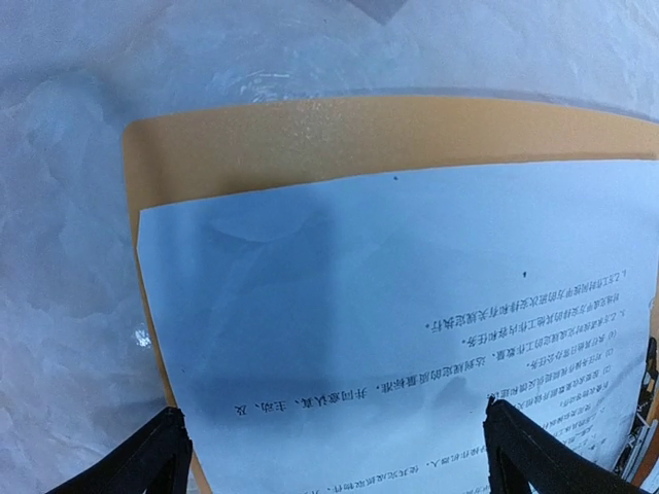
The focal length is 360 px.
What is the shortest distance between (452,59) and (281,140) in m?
0.061

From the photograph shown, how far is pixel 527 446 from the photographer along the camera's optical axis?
2.70 inches

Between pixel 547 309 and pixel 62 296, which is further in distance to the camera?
pixel 547 309

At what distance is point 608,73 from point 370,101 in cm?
11.6

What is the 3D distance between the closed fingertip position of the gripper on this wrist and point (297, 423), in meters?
0.022

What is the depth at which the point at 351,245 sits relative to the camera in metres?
0.104

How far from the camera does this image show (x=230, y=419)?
0.351ft

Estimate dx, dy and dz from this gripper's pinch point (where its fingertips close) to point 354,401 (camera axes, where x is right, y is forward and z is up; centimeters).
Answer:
(0.6, 1.8, 0.1)

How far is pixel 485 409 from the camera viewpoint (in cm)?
12.2

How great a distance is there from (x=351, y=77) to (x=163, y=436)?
0.112m

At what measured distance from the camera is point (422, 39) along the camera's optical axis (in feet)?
0.330

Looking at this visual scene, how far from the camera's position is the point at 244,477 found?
4.38 inches

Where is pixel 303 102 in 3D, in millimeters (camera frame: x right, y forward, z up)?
(-8, 97, 41)

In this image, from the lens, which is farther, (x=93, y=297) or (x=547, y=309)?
(x=547, y=309)

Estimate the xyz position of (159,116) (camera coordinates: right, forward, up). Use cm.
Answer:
(-4.9, 9.1, 3.7)

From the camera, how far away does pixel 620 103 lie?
0.118 metres

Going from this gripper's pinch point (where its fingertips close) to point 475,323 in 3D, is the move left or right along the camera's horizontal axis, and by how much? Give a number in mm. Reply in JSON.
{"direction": "right", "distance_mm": 46}

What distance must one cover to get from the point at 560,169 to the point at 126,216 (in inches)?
5.69

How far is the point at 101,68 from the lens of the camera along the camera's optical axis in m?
0.086

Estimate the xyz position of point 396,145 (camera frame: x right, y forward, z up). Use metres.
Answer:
(0.019, 0.103, 0.030)

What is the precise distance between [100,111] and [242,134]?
0.148 feet

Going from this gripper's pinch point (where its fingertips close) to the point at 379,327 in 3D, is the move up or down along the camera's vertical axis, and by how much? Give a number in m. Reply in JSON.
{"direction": "up", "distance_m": 0.026}

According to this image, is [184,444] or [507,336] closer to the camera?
[184,444]

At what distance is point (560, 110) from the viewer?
111 millimetres

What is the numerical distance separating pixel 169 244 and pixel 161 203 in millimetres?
12
